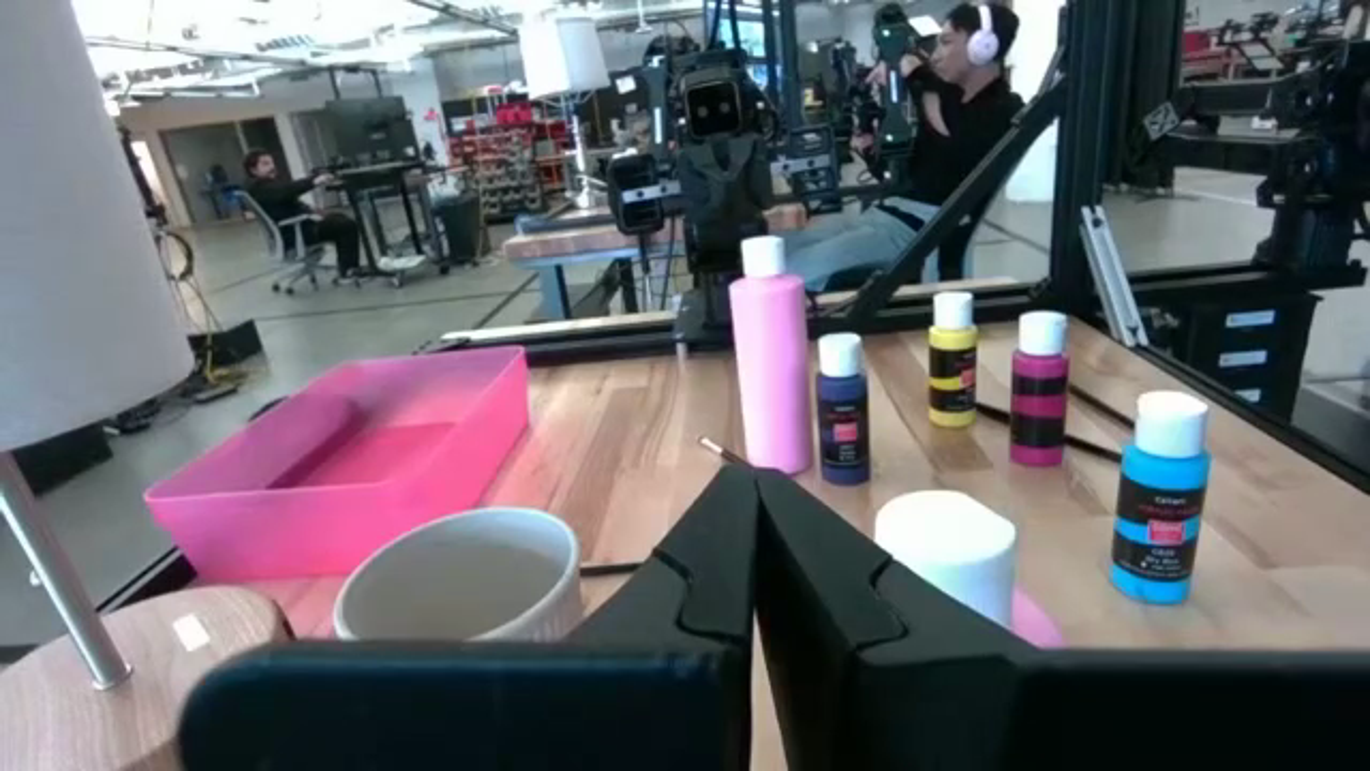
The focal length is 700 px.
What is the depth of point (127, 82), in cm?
413.7
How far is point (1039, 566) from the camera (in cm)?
36.8
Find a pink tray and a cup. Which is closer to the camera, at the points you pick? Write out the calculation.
Pink tray: pixel (373, 457), depth ≈ 61.2 cm
Cup: pixel (474, 579), depth ≈ 28.2 cm
Comparison: 28.2 < 61.2
Answer: cup
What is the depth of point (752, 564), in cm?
7.5
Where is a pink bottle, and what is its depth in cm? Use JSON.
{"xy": [767, 320], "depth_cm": 46.9}
